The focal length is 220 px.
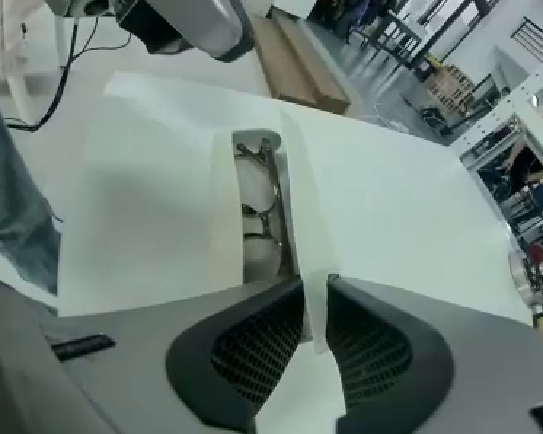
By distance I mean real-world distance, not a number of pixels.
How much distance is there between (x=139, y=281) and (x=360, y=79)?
2.372 meters

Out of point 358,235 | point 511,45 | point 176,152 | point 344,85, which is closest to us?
point 176,152

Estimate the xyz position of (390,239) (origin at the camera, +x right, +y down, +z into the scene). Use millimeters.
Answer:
(131, 30, 227)

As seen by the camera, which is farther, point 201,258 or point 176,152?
point 176,152

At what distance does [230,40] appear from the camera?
0.085 m

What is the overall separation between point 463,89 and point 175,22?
539.2 cm

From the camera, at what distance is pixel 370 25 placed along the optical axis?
246.1 centimetres

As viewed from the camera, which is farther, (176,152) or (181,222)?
(176,152)

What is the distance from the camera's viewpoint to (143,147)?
163mm

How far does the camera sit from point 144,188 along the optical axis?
0.153 metres

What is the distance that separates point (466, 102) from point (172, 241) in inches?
216.58

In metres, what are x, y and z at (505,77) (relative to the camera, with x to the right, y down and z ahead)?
(4.983, -2.765, 2.411)

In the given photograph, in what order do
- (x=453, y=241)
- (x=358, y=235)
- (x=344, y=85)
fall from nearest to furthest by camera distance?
(x=358, y=235)
(x=453, y=241)
(x=344, y=85)

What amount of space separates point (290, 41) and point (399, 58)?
2.759 m

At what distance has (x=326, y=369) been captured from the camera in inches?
5.67

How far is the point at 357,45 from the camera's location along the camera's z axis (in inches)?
100.65

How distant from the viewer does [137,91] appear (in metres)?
0.179

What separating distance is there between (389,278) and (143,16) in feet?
0.981

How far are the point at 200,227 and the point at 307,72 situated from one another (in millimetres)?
1919

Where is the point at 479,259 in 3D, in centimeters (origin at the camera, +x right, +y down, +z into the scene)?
(35.6, 9.8, 28.9)

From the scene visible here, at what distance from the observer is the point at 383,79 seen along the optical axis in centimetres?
218.8

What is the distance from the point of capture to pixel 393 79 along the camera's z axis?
7.924 ft

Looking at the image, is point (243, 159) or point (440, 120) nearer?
point (243, 159)
